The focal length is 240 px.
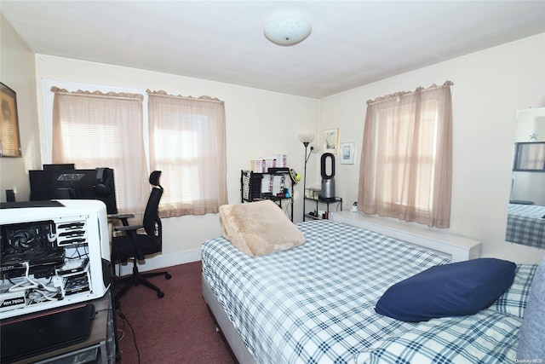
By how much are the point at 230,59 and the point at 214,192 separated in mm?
1685

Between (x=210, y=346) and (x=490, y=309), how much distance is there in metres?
1.77

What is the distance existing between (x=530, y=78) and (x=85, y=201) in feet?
10.9

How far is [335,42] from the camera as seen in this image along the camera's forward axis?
210 centimetres

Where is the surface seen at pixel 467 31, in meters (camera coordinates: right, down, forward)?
(1.55, -1.19, 1.90)

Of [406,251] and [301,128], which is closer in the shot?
[406,251]

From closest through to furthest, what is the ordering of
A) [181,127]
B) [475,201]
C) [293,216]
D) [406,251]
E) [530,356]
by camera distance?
[530,356]
[406,251]
[475,201]
[181,127]
[293,216]

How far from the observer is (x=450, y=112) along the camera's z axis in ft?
8.04

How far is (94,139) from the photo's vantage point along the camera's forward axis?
2.63 metres

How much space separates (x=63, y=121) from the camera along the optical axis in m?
2.50

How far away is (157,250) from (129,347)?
87 centimetres

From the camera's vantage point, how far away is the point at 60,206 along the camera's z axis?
1055 millimetres

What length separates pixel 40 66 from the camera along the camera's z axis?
240 centimetres

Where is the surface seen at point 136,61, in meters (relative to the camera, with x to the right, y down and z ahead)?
(-1.46, -1.29, 2.58)

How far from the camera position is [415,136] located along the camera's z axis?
270 cm

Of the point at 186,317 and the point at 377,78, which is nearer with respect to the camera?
the point at 186,317

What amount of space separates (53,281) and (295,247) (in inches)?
59.6

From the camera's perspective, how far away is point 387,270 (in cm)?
163

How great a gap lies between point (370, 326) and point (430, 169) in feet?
7.25

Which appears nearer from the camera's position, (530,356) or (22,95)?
(530,356)

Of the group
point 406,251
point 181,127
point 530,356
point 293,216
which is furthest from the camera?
point 293,216

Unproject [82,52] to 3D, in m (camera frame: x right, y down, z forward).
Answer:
(-1.87, -1.27, 2.36)

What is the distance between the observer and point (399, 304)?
108 centimetres
